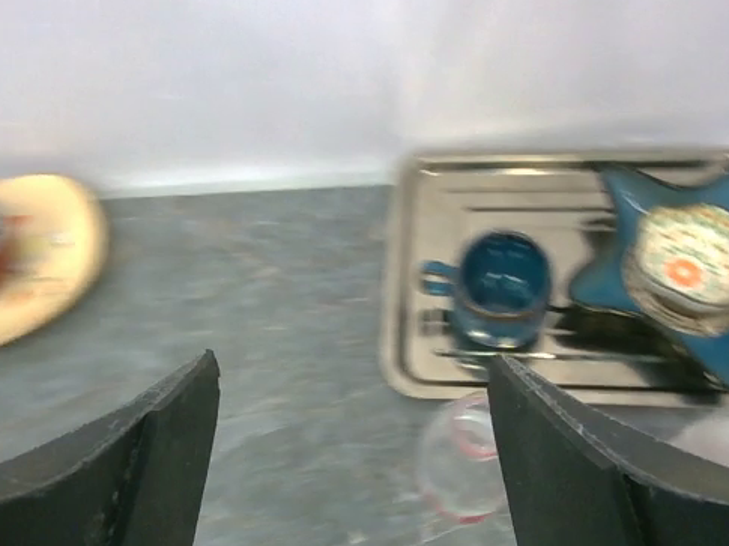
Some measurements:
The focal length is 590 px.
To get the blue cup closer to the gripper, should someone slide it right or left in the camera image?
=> left
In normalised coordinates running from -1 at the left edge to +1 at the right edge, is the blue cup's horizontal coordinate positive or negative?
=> positive
